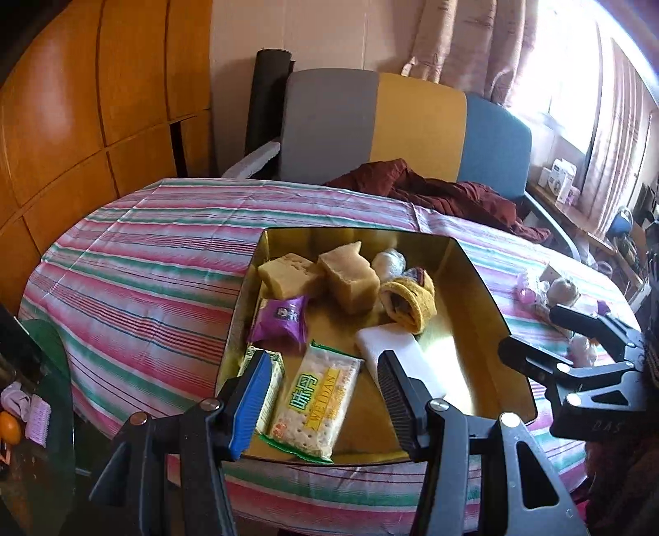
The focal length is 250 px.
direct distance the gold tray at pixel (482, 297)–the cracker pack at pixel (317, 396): 221 mm
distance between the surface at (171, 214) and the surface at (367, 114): 811 mm
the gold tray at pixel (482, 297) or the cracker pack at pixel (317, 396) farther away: the gold tray
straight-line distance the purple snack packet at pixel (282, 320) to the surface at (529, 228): 792 mm
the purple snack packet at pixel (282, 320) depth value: 244 mm
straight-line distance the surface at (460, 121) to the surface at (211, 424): 1161 mm
